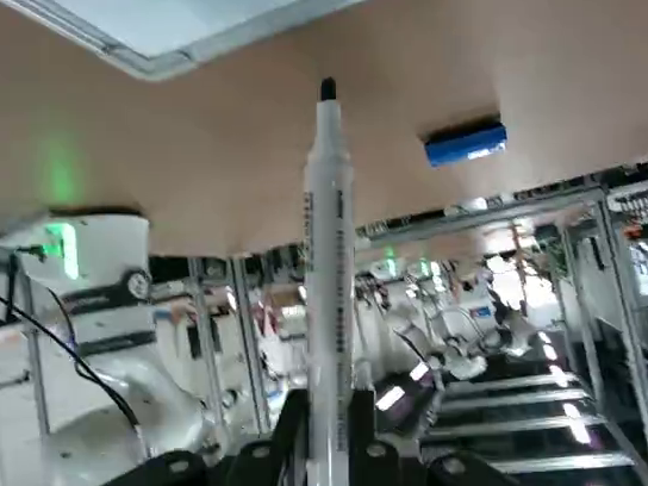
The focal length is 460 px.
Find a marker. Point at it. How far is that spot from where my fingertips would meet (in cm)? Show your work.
Where the fingertips would meet: at (332, 413), depth ≈ 15.6 cm
Marker: at (329, 257), depth ≈ 13.9 cm
Forward = object depth - fingertip depth = 13.9 - 15.6 = -1.7 cm
Right of the fingertips ≈ 0.0 cm
Down from the fingertips ≈ -5.2 cm
Distance = sqrt(forward^2 + right^2 + down^2) = sqrt((-1.7)^2 + 0.0^2 + (-5.2)^2) = 5.5 cm
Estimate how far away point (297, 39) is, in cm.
35.0
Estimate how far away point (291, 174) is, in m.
0.696
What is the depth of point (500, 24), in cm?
38.4
